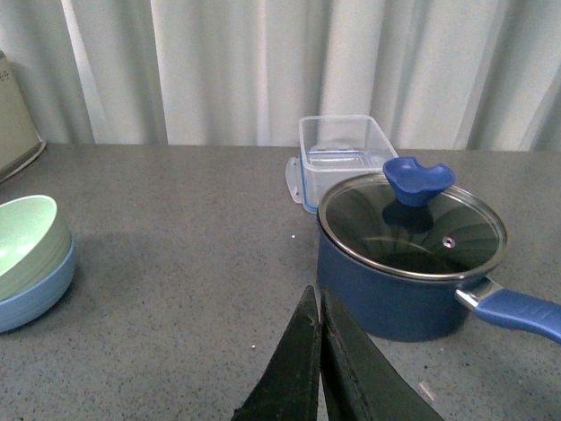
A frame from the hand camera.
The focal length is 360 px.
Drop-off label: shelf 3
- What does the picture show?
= A dark gripper points over a grey speckled surface with a lidded blue pot, a clear plastic container and stacked bowls, in front of a white curtain.
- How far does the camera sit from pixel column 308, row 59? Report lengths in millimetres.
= 629
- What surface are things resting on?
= They are resting on a grey, speckled countertop or tabletop.
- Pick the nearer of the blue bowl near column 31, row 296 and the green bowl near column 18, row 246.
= blue bowl
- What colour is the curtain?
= The curtain is white.
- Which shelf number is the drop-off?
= Shelf 3.
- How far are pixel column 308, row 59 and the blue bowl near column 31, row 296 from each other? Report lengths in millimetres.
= 538
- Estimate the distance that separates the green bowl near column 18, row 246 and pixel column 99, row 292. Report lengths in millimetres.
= 101
